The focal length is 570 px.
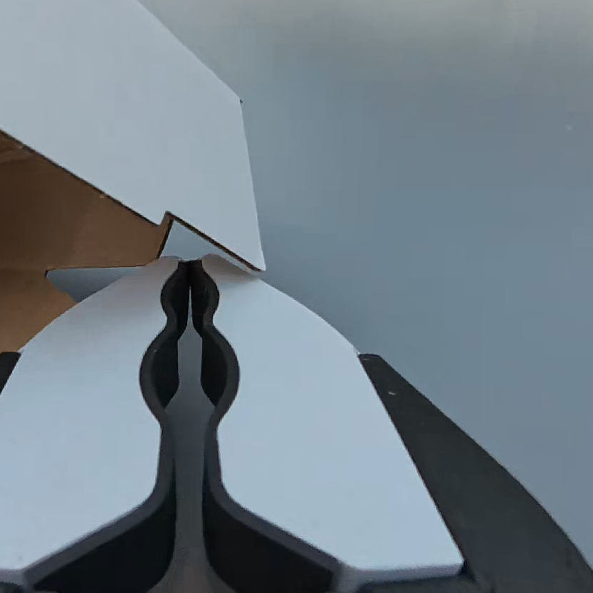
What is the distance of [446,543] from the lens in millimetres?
71

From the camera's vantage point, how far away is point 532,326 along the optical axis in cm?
17.4

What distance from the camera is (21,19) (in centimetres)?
8.3

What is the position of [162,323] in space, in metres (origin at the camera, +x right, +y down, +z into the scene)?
(-0.025, 0.005, 0.099)

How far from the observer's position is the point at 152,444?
0.250 feet

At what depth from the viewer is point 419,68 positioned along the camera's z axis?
0.787 ft

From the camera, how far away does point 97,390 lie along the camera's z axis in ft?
0.28

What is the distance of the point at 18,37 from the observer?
0.08 m

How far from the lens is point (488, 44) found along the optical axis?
237mm

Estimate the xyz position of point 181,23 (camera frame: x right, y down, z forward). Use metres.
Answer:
(-0.067, -0.150, 0.307)

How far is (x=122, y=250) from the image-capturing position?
0.15m
